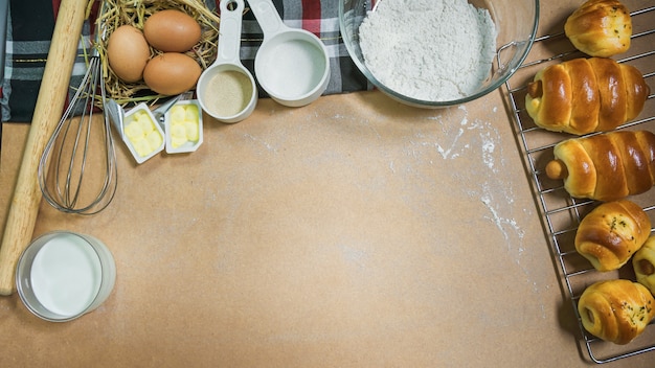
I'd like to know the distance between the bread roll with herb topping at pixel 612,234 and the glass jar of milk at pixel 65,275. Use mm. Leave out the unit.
525
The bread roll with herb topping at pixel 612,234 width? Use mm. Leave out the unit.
71
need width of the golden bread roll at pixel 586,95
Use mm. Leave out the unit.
72
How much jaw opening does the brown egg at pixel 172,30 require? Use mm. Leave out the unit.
42
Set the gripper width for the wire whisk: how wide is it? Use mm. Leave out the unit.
72
